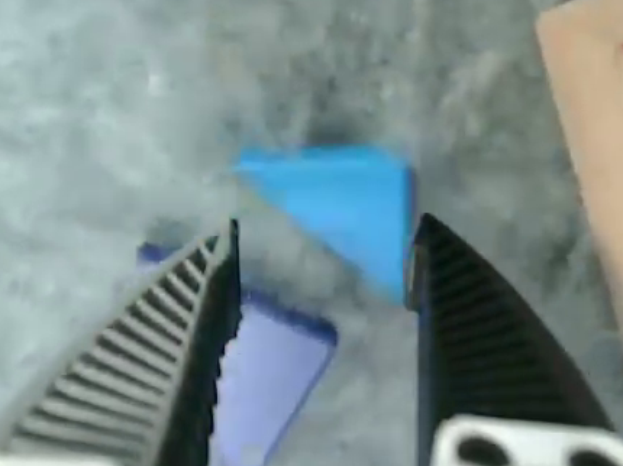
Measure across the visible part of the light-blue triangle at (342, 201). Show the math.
Physical span ≈ 2.1 cm
Edge pixels: (314, 237), (384, 150)
Apparent span = √((384 − 314)² + (237 − 150)²) = 112 px
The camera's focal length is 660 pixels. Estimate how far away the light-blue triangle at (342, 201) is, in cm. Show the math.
Depth = focal length × physical span ÷ apparent span = 660 × 2.1 ÷ 112 = 12.4 cm
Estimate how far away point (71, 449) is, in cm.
7.5
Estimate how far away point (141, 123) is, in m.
0.120
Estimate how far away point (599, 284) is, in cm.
13.5
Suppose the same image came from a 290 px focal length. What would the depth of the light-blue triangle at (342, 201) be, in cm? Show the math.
Depth = focal length × physical span ÷ apparent span = 290 × 2.1 ÷ 112 = 5.4 cm
